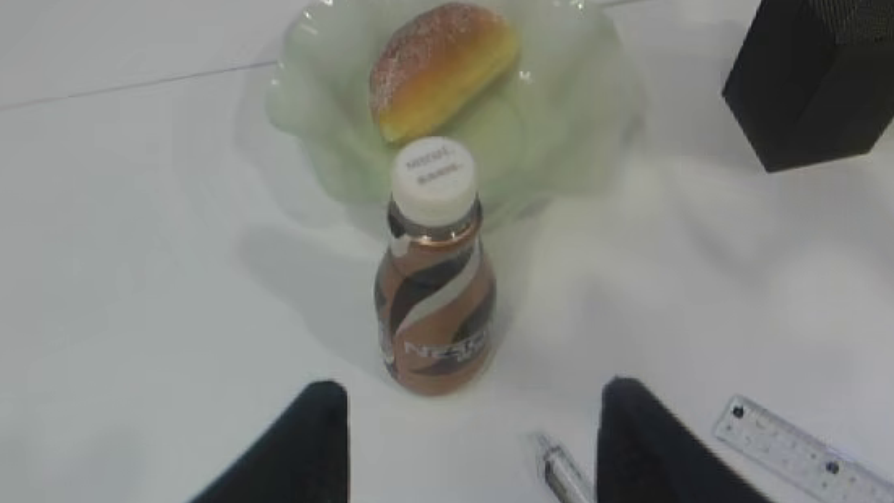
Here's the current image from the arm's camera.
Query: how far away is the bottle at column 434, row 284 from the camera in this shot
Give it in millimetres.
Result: 328 millimetres
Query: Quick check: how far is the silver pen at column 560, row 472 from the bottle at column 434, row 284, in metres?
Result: 0.128 metres
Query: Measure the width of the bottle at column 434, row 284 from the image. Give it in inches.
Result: 1.9 inches
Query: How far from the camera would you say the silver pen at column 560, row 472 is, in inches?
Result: 15.3 inches
